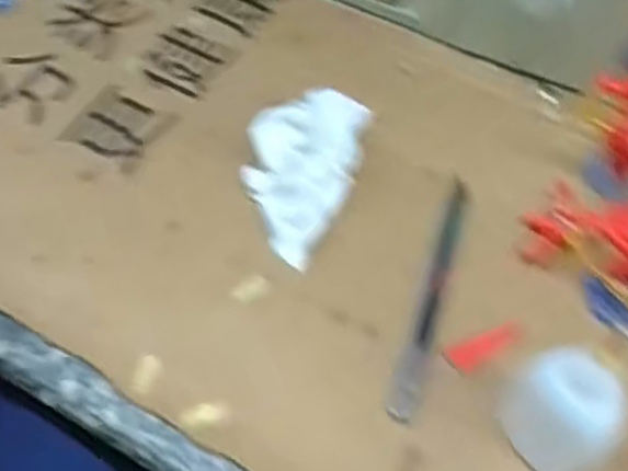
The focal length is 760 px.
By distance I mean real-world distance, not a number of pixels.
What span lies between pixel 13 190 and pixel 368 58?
0.697ft

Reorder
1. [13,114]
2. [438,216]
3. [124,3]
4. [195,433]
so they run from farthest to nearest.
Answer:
[124,3] → [13,114] → [438,216] → [195,433]

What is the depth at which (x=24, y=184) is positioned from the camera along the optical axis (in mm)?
407

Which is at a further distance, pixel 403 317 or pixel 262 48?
pixel 262 48

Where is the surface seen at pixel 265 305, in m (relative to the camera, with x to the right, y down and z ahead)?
(-0.024, 0.034, 0.370)

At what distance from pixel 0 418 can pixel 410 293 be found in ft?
0.755

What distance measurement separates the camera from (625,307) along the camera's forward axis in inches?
14.32

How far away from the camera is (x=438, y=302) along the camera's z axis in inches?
14.53

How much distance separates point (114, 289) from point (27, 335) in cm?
4.7

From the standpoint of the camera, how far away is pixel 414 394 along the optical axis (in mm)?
347

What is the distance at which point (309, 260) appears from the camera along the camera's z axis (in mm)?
379

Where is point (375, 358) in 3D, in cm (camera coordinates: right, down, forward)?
(2.9, 5.8, 35.9)

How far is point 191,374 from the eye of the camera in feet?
1.160

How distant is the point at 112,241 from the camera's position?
38.9cm

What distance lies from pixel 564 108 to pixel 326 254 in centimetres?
17.4

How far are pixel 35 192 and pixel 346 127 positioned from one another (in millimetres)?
171

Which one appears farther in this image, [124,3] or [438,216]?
[124,3]

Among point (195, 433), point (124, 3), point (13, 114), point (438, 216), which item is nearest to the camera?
point (195, 433)

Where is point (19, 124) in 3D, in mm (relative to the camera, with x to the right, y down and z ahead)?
(-170, -64, 435)

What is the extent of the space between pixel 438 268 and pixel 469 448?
9.0cm

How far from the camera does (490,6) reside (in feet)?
1.452

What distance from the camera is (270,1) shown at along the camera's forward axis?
0.487m

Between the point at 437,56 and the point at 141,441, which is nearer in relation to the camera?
the point at 141,441
